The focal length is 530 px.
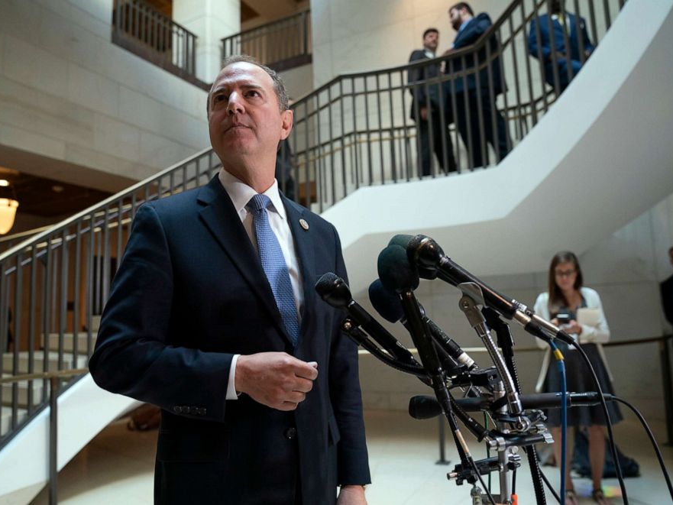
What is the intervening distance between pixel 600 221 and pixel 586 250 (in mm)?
1534

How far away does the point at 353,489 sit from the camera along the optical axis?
3.79 ft

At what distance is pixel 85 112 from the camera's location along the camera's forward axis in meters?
6.59

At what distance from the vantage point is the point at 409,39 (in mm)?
7664

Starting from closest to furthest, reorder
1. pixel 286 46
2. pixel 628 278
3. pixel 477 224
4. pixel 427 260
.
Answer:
1. pixel 427 260
2. pixel 477 224
3. pixel 628 278
4. pixel 286 46

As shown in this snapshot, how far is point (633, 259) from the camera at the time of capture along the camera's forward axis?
5.98 meters

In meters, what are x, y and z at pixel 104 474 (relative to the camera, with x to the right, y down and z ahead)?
(-1.88, 1.80, 4.24)

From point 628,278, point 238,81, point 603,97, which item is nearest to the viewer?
point 238,81

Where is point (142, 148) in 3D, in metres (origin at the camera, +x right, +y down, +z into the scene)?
(-2.70, -1.45, 7.31)

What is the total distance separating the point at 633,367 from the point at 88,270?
553 cm

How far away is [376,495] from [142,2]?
8.24m

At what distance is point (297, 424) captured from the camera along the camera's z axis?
101 cm

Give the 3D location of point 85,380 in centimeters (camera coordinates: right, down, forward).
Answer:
(-179, 92, 374)

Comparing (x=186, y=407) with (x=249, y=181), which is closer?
(x=186, y=407)

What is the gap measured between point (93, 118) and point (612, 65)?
5.91 m

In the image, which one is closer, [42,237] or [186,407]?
[186,407]

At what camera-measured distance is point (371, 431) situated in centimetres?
568

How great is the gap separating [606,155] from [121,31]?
6.80 m

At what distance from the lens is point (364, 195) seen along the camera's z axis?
4809 millimetres

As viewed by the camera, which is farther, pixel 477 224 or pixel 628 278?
pixel 628 278

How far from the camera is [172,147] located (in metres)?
7.84

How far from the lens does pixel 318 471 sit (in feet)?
3.30

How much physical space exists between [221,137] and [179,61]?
29.8 feet
